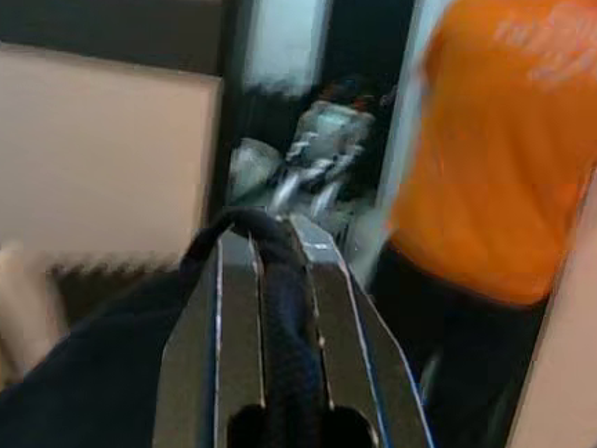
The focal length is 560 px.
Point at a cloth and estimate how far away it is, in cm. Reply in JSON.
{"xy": [543, 75], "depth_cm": 89.0}
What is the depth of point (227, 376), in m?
0.066
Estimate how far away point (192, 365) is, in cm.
6.9
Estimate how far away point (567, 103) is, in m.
0.889
